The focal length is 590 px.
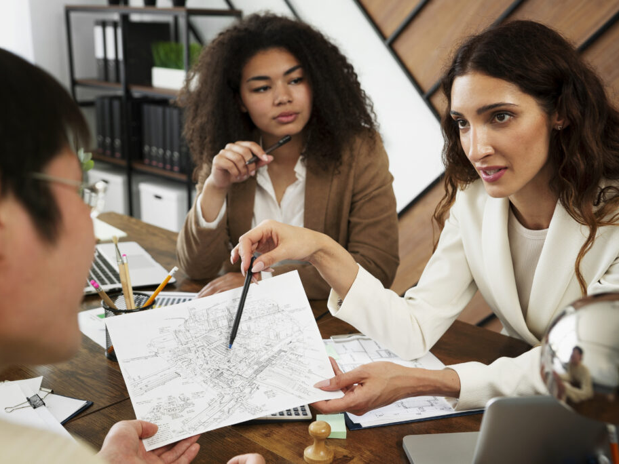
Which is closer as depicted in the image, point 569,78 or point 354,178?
point 569,78

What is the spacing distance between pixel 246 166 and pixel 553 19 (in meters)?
1.40

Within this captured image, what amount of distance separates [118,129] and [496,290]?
9.54 feet

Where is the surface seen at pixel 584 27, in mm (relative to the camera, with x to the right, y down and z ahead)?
(1026, -764, 2213)

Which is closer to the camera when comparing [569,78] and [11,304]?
[11,304]

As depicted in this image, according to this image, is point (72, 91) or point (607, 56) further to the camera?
point (72, 91)

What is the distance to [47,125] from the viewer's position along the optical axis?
561 mm

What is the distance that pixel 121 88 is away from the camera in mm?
3568

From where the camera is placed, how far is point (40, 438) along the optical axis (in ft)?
1.62

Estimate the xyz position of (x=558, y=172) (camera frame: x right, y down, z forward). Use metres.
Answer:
(0.54, -0.13, 1.29)

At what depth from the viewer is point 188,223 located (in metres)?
1.77

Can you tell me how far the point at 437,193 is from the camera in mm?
2792

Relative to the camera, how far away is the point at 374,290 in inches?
52.0

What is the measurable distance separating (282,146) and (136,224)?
0.63 metres

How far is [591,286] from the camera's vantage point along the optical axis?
1.25 meters

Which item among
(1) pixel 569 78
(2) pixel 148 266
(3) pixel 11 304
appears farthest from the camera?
(2) pixel 148 266

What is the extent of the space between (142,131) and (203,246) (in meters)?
2.21

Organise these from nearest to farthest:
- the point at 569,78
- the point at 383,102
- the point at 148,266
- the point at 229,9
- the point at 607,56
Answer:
1. the point at 569,78
2. the point at 148,266
3. the point at 607,56
4. the point at 383,102
5. the point at 229,9

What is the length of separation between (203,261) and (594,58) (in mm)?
1648

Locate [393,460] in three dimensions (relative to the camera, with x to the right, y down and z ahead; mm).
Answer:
(129, 350, 911)

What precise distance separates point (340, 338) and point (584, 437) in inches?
25.4

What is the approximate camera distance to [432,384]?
42.1 inches

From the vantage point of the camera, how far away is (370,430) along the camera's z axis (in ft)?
3.24
